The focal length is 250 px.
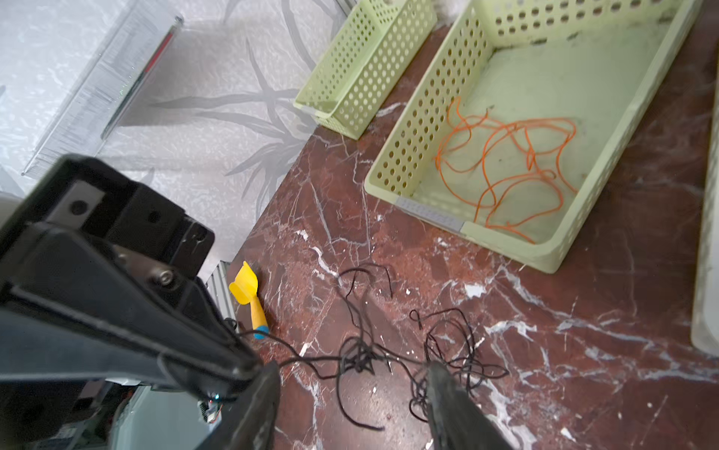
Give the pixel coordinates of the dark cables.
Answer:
(356,356)

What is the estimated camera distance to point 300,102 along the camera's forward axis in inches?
24.18

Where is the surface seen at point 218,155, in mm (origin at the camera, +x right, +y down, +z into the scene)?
(-333, -168, 641)

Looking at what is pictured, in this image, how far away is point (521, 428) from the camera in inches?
8.16

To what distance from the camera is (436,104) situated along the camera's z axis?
347 millimetres

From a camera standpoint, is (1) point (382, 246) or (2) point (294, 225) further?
(2) point (294, 225)

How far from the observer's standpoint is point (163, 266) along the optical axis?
0.394 feet

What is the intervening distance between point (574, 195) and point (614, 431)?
0.177m

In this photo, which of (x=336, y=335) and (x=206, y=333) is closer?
(x=206, y=333)

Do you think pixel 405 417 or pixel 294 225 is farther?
pixel 294 225

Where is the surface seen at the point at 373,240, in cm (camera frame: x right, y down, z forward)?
(3.5, 2.0, 39.0)

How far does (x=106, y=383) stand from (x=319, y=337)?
0.287 meters

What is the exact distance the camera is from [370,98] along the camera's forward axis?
1.603 feet

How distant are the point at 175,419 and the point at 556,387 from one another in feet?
2.334

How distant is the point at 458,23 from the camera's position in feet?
1.075

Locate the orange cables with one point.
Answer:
(540, 173)

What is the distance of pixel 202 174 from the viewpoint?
2.095ft

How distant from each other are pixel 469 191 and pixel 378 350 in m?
0.217

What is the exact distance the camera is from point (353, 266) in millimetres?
397
